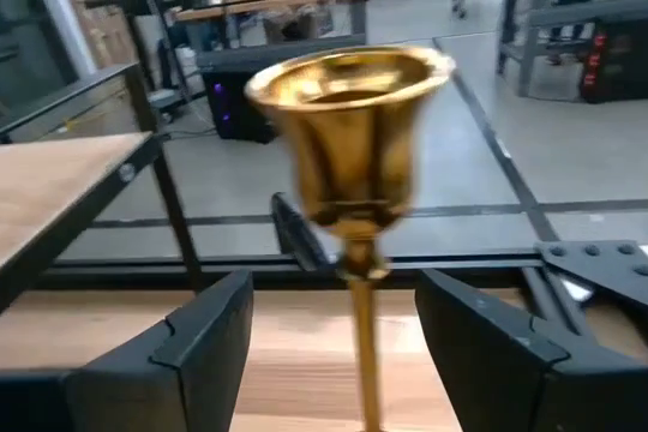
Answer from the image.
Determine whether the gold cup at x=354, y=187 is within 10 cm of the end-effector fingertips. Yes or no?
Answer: yes
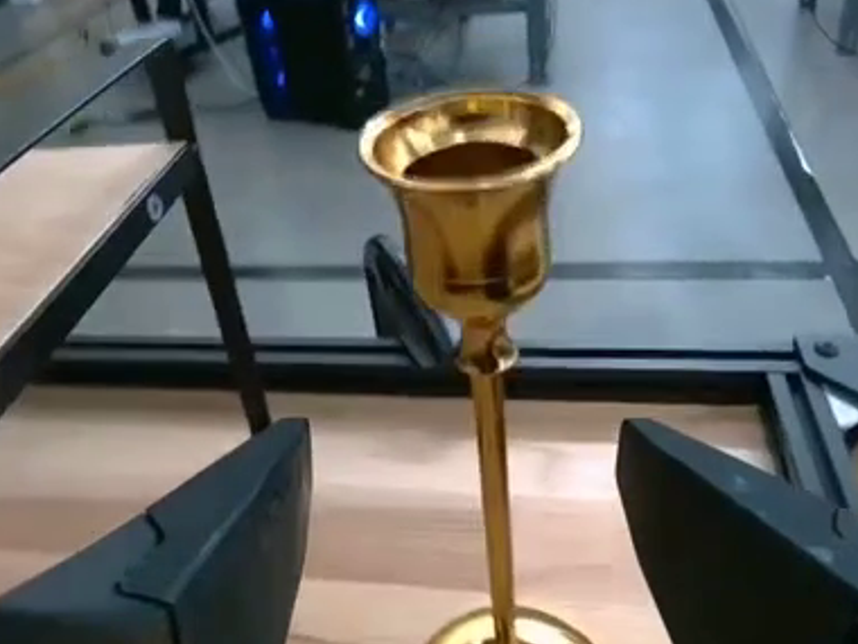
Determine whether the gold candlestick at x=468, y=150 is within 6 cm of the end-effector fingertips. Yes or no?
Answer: yes
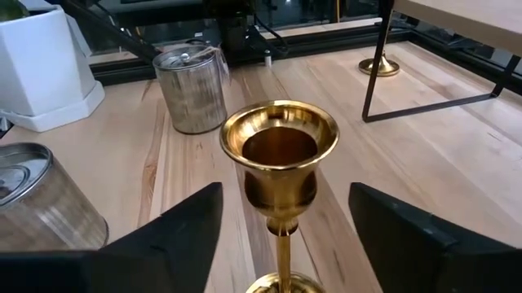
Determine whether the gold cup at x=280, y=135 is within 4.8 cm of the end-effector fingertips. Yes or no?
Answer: yes
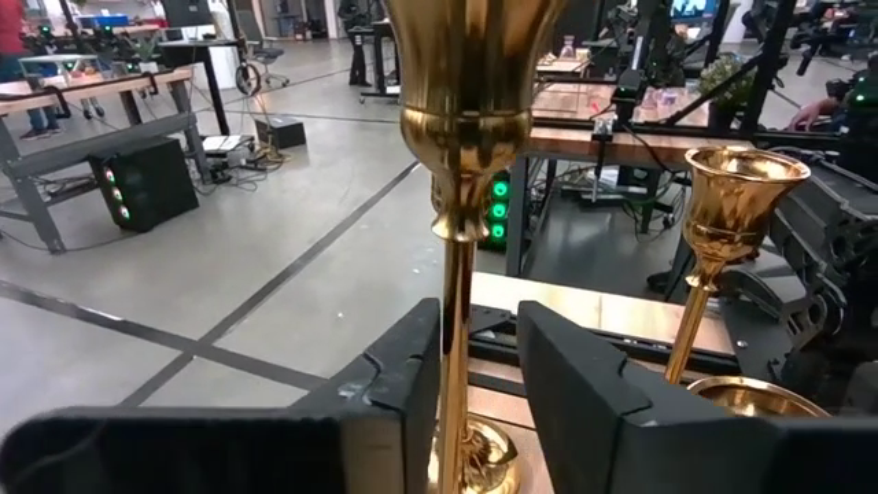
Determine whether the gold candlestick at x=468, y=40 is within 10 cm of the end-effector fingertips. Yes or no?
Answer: yes
